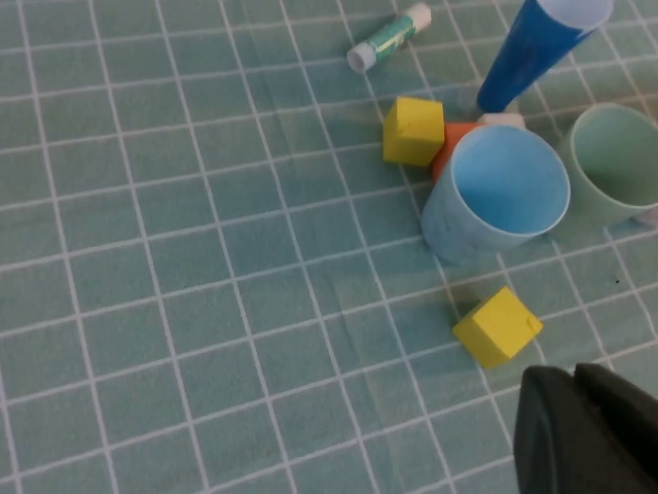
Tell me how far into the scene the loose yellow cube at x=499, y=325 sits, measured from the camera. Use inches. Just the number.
15.5
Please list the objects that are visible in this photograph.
The photograph shows several cups, some coloured blocks, a small cylindrical tube with a green label, a surface with a grid of lines, and part of a dark object at the lower right edge.
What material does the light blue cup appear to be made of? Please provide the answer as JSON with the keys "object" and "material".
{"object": "light blue cup", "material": "plastic"}
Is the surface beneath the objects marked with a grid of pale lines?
Yes, the surface is marked with a grid of pale lines.
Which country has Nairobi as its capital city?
Nairobi is the capital city of Kenya.
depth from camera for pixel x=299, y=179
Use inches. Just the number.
17.5
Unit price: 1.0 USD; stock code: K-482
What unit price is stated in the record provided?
1.0 USD
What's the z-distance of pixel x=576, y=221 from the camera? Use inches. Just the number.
17.1
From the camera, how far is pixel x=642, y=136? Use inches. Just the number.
16.7
